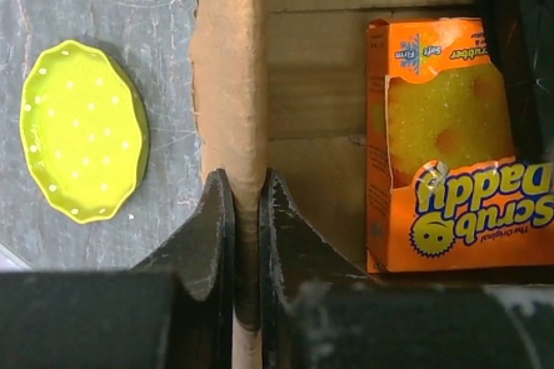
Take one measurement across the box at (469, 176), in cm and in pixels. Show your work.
Physical size ≈ 13.5 cm
Edge pixels: (469, 19), (469, 268)
Size in pixels = 268 - 19 = 249 px
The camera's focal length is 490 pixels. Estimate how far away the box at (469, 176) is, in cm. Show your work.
Depth = focal length · physical size / size in pixels = 490 · 13.5 / 249 = 26.6 cm
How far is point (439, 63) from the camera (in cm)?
25.7
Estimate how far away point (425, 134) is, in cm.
26.1
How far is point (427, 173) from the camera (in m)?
0.262
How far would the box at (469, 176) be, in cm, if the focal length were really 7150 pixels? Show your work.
Depth = focal length · physical size / size in pixels = 7150 · 13.5 / 249 = 387.7 cm
